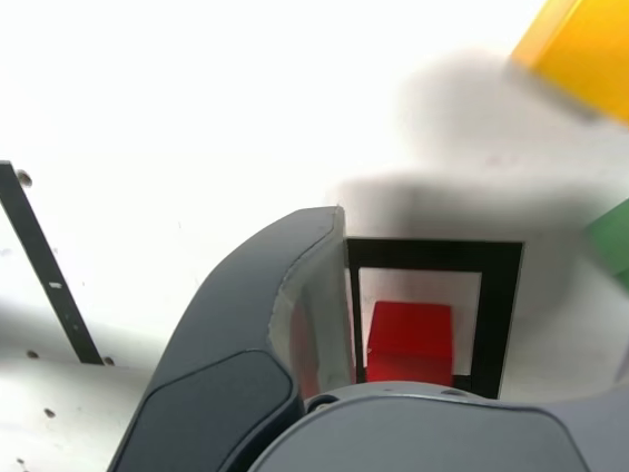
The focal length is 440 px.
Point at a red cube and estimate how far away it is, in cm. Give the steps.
Pixel: (410, 341)
Edges: (367, 340), (453, 344)
Size in pixels = √((453 - 367)² + (344 - 340)²) = 86 px
Physical size ≈ 4.0 cm
Distance from the camera = focal length · physical size / size in pixels = 440 · 4.0 / 86 = 20.5 cm
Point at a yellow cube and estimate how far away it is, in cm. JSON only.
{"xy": [611, 40], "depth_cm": 12.9}
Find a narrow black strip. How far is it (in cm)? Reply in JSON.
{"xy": [37, 262], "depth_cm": 26.8}
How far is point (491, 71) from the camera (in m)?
0.171
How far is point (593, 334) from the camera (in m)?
0.222
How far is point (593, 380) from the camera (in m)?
0.236
